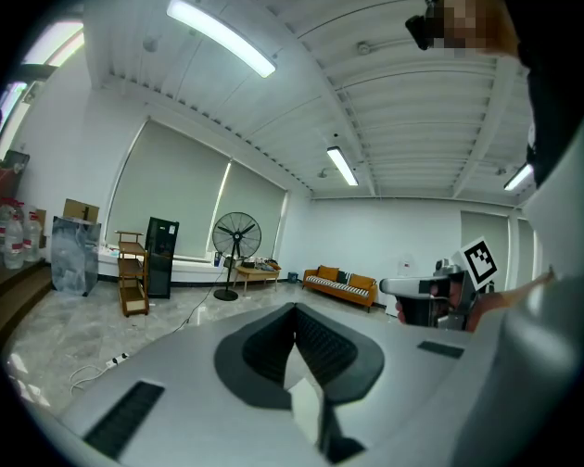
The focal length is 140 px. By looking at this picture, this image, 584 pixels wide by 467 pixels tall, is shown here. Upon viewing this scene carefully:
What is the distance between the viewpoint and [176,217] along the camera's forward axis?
6.496 ft

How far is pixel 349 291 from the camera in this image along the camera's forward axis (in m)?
2.776

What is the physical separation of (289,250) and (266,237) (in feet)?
2.655

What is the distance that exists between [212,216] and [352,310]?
335.9 centimetres

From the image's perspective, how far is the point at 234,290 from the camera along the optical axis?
2.483 meters

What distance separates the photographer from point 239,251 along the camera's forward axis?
219.1 centimetres

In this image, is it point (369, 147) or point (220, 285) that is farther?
point (220, 285)

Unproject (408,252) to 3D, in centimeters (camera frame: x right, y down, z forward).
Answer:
(267.0, 42.6, 266.6)

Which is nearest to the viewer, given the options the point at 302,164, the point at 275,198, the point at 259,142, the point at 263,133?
the point at 263,133

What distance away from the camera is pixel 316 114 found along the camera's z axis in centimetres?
162.6

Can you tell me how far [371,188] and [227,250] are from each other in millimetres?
3304

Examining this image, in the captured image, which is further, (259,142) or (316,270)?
(316,270)

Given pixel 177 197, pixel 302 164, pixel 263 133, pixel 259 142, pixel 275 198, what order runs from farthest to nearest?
pixel 275 198 > pixel 302 164 > pixel 259 142 > pixel 263 133 > pixel 177 197

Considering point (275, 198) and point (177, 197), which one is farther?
point (275, 198)

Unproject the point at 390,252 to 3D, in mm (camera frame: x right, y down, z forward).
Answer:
(2342, 444, 2914)

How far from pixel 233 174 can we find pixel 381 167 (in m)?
3.042

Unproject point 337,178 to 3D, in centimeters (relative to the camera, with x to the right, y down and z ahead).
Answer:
(115.3, -139.3, 331.0)

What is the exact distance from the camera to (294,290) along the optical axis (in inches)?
131.39

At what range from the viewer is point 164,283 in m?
1.421

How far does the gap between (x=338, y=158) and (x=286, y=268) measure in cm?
305.9

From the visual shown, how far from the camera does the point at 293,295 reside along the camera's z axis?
9.781 ft

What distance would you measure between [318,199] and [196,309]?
4202 mm

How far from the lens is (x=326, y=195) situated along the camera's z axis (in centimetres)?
415.4
